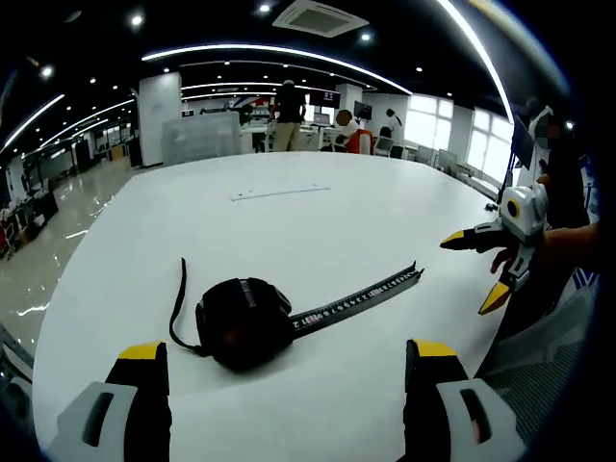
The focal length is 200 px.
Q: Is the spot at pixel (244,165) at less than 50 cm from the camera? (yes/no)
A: No
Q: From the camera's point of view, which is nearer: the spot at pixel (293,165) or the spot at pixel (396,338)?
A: spot at pixel (396,338)
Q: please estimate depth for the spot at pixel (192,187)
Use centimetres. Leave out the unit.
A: 56.4
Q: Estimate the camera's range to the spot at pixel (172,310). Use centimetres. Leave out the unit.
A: 22.0
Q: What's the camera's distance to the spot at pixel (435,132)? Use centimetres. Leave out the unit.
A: 436.0
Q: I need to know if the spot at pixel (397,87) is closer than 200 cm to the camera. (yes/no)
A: No
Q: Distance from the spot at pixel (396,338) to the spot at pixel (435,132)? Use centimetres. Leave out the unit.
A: 664.0
